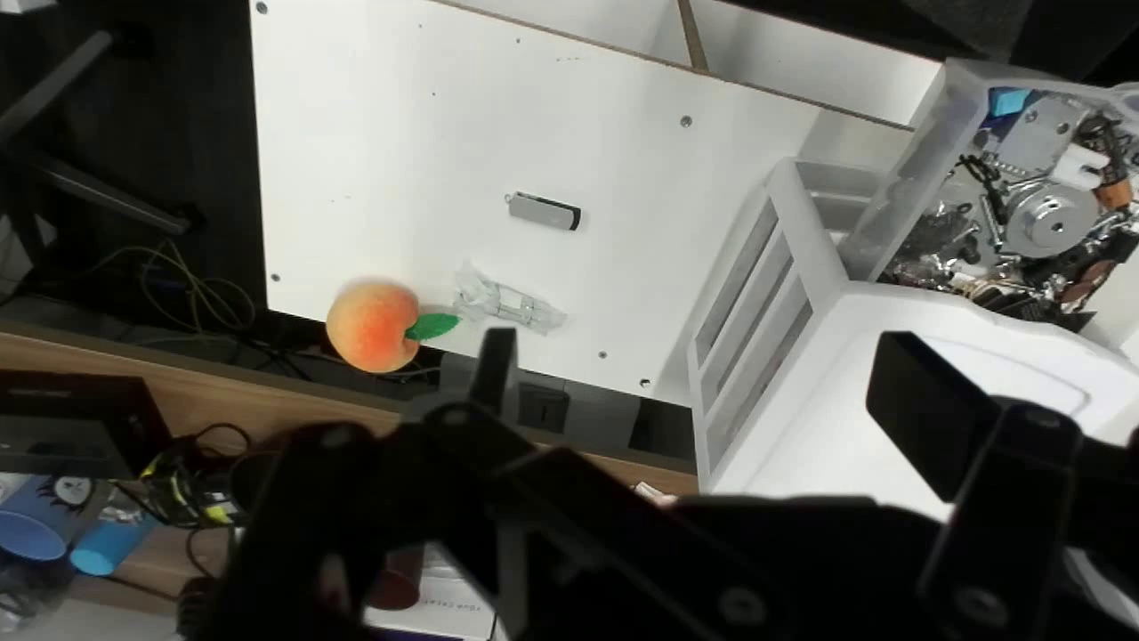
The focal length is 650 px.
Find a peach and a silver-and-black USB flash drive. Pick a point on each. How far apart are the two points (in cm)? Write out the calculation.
Peach: at (372, 327), depth ≈ 51.6 cm
Silver-and-black USB flash drive: at (545, 212), depth ≈ 50.8 cm
Gap across the image ≈ 16.4 cm
Depth gap = 51.6 - 50.8 = 0.8 cm
Straight-line distance = √(gap across the image² + depth gap²) = √(16.4² + 0.8²) = 16.4 cm
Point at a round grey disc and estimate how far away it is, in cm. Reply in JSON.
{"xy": [1054, 222], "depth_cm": 34.8}
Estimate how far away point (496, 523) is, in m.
0.098
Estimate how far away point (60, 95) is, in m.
1.201
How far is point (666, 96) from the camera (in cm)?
45.2
